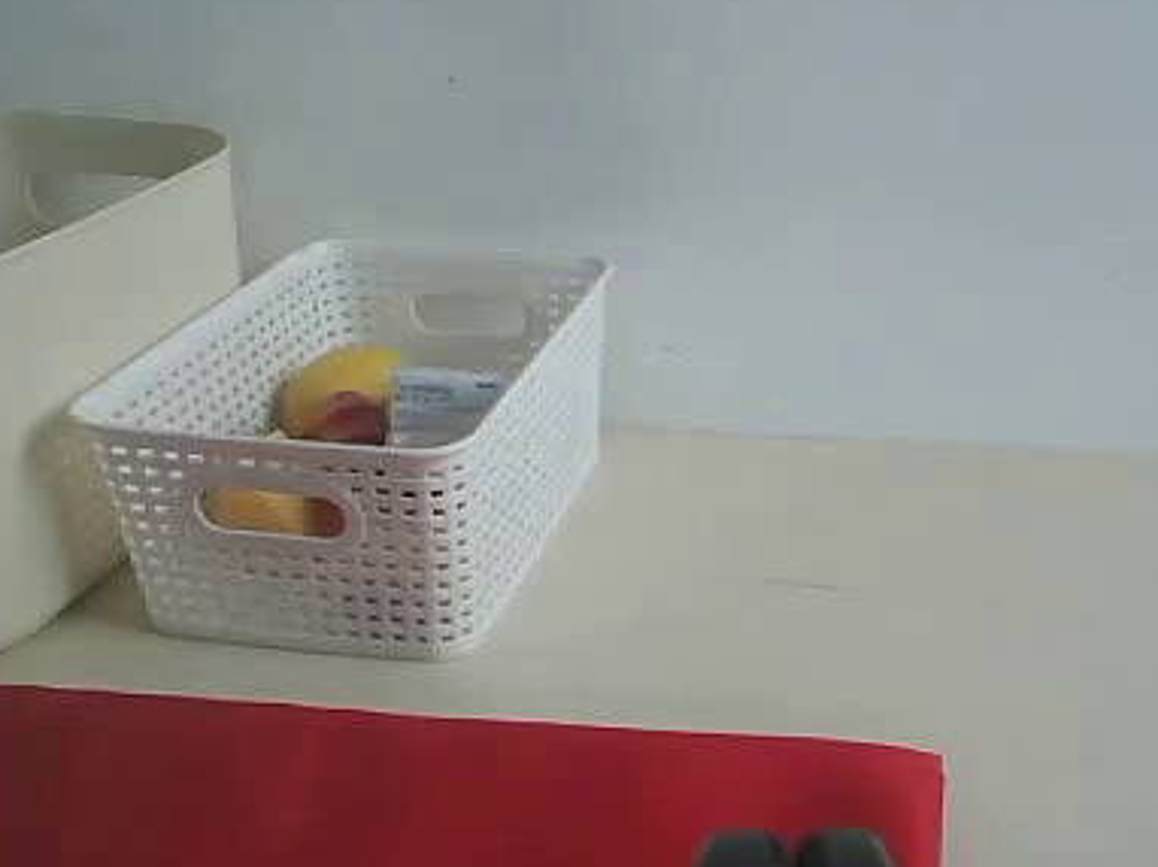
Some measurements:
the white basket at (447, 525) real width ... 20.7 cm
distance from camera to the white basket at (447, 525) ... 51.7 cm
